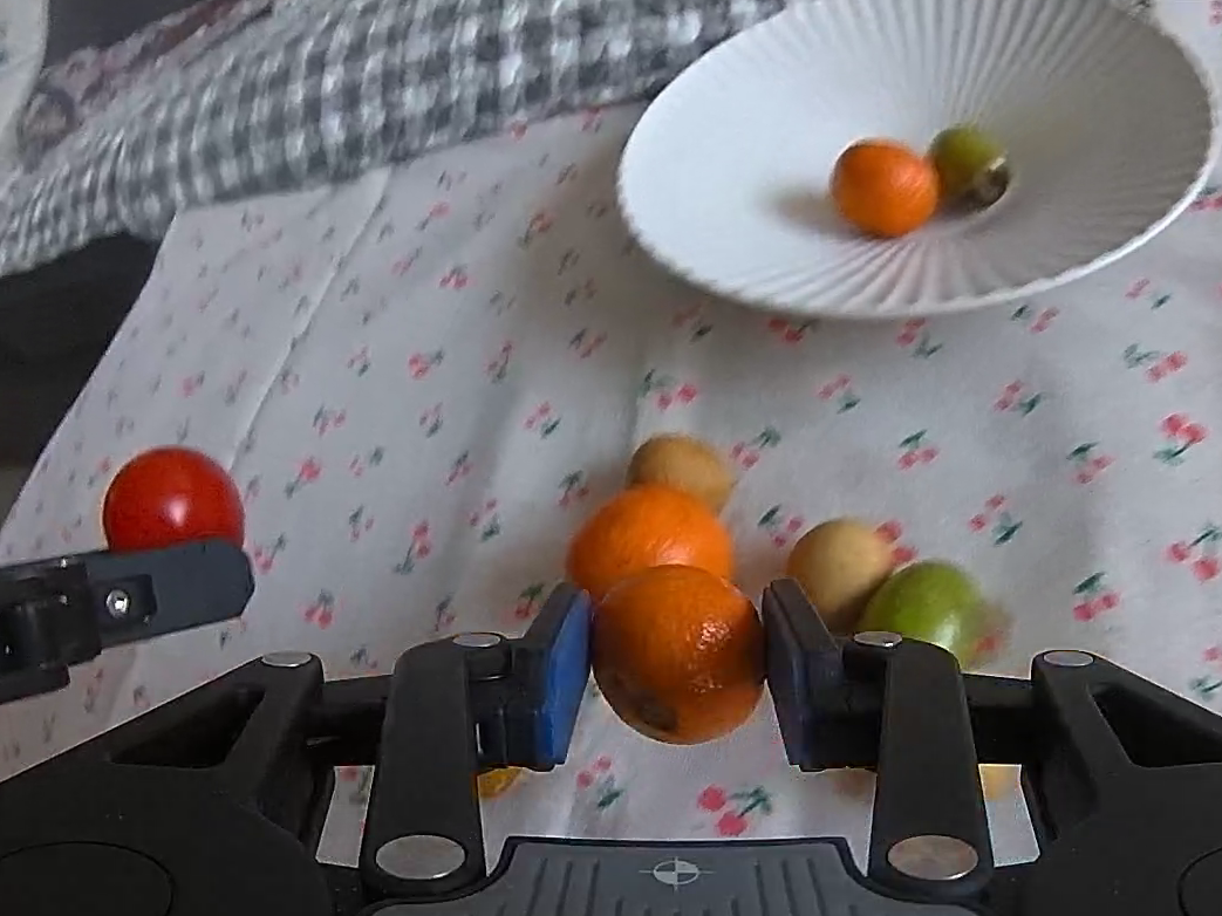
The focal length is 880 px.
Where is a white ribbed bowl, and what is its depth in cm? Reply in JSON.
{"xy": [1110, 123], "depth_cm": 27.5}
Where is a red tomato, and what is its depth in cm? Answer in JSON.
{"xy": [165, 493], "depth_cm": 17.4}
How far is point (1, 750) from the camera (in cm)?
27.5
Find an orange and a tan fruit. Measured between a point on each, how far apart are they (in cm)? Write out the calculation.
Orange: pixel (674, 636), depth ≈ 12.2 cm
Tan fruit: pixel (674, 462), depth ≈ 24.4 cm
Difference across the image ≈ 1.5 cm
Depth difference = 24.4 - 12.2 = 12.2 cm
Distance = sqrt(difference across the image^2 + depth difference^2) = sqrt(1.5^2 + 12.2^2) = 12.3 cm
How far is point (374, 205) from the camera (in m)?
0.455
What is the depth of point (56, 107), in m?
0.784
